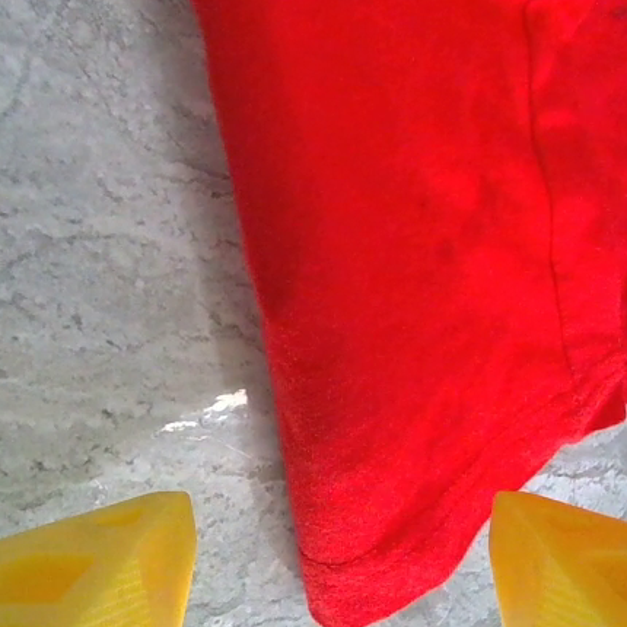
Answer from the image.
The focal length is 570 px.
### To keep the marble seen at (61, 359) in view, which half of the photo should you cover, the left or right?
Right

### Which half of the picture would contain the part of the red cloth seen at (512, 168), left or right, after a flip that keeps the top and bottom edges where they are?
Left

